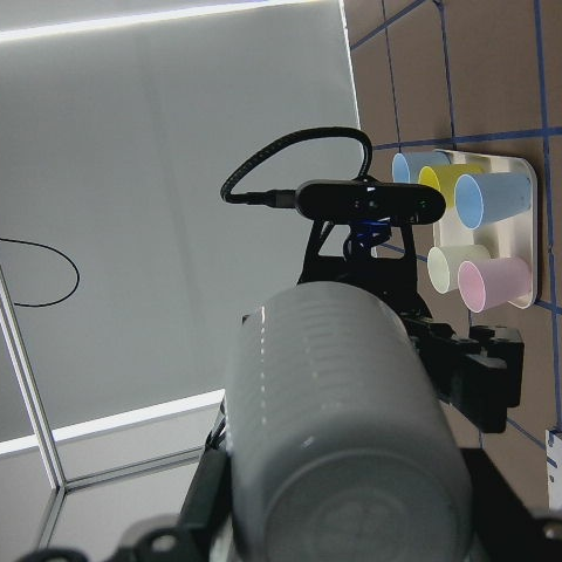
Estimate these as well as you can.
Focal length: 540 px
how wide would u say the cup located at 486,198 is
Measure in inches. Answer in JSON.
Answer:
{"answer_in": 2.5}
